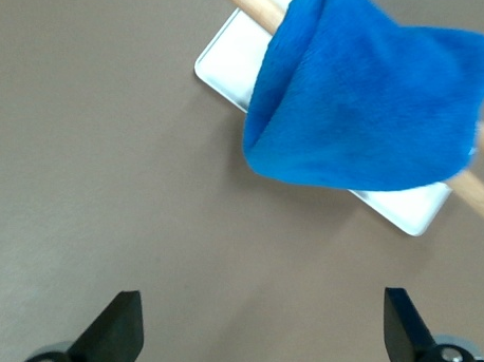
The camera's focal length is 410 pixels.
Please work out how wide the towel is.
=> approximately 5 inches
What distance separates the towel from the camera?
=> approximately 8 inches
